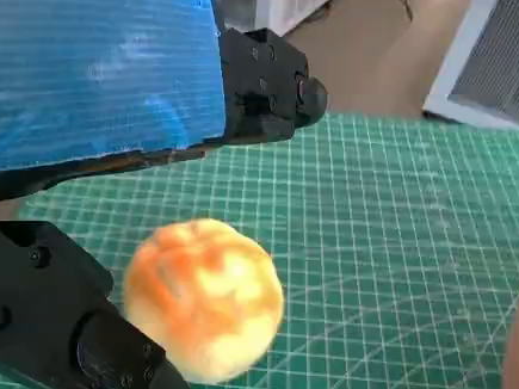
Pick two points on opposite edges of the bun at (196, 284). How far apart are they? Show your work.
Physical size ~ 7.6 cm
Endpoints: (150, 236), (263, 354)
Apparent size = sqrt((263 - 150)**2 + (354 - 236)**2) = 163 px
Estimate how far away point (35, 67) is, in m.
0.06
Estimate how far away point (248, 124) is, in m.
0.12
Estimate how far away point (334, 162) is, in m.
0.32
